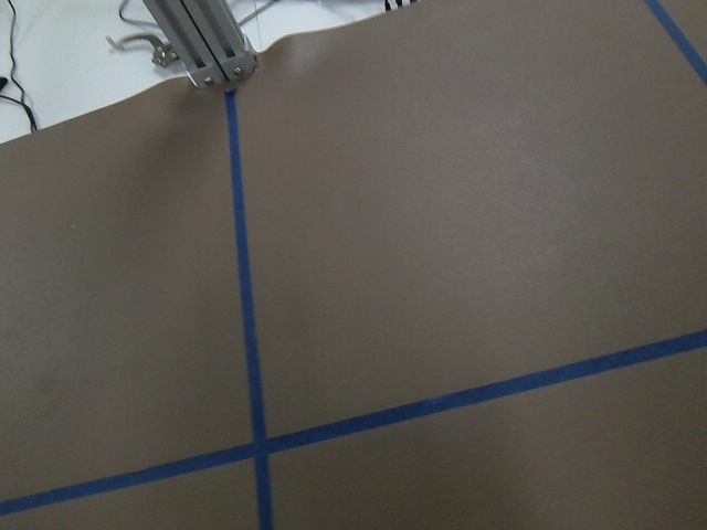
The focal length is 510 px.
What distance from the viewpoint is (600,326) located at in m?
0.340

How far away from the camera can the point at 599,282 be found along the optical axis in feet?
1.157

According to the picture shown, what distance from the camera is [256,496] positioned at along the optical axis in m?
0.344

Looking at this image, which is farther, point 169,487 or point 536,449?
point 169,487

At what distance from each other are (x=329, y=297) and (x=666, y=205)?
25.5cm

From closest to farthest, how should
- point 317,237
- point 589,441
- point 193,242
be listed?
1. point 589,441
2. point 317,237
3. point 193,242

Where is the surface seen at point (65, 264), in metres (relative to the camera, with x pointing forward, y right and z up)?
(0.476, -0.270, -0.001)

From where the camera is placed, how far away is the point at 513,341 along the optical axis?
349mm

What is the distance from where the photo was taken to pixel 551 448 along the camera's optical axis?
315 millimetres

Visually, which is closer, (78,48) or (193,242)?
(193,242)

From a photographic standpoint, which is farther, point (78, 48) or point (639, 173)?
point (78, 48)

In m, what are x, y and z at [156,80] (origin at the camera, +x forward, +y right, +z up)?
(0.733, -0.284, 0.264)

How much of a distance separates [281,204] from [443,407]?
8.70 inches

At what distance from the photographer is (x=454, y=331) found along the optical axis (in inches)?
14.23

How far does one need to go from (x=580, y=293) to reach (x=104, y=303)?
15.24 inches

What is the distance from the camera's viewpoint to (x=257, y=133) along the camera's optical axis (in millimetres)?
492

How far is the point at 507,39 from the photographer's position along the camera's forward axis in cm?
47.1

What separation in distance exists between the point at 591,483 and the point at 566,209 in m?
0.190

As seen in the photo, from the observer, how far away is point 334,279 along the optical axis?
15.84 inches

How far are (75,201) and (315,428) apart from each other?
1.132ft

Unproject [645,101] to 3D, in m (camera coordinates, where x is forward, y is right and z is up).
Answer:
(0.407, 0.234, 0.130)

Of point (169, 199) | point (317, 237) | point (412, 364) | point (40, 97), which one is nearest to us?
point (412, 364)

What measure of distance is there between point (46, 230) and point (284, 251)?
0.258m
